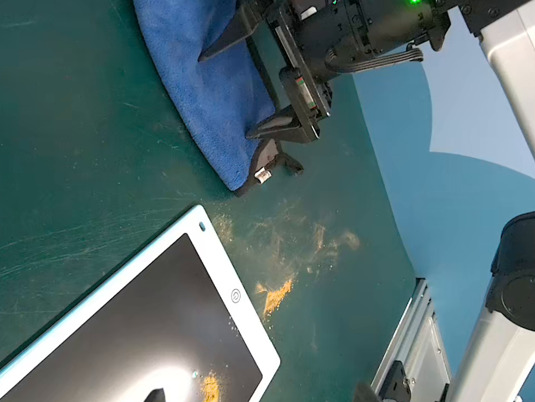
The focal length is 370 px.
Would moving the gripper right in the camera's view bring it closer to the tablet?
No
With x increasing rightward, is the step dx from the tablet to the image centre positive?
Yes
